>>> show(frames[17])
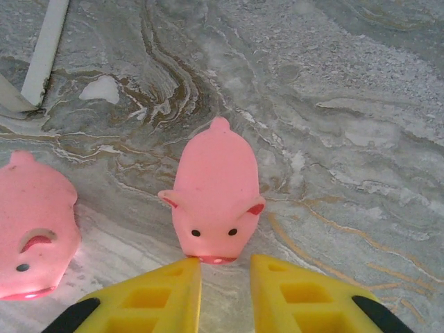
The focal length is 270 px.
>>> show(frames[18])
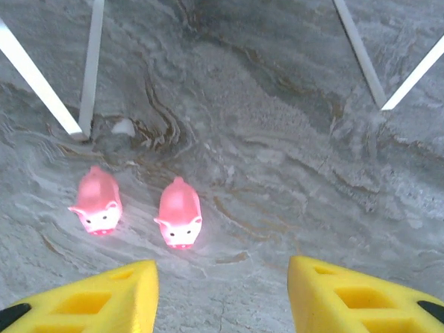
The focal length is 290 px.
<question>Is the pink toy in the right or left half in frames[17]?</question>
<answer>left</answer>
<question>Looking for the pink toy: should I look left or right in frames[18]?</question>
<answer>left</answer>
